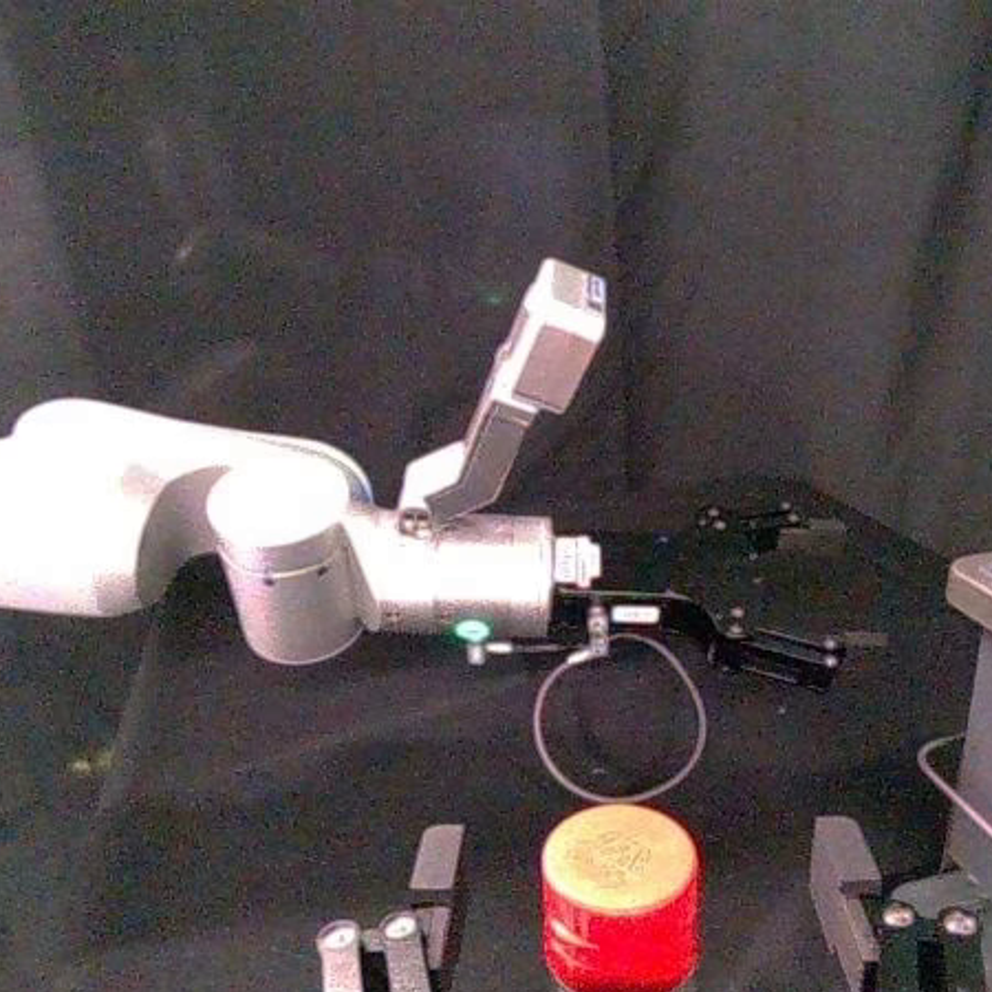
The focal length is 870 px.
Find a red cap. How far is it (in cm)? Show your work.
Position in the image: (618, 860)
Edge pixels: (543, 904), (697, 904)
Span in the image = 697 - 543 = 154 px
Physical span ≈ 2.8 cm
Depth = focal length * physical span / span in the image = 870 * 2.8 / 154 = 15.8 cm
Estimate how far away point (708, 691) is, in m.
0.522
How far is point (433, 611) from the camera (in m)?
0.386
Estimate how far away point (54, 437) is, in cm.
37.6
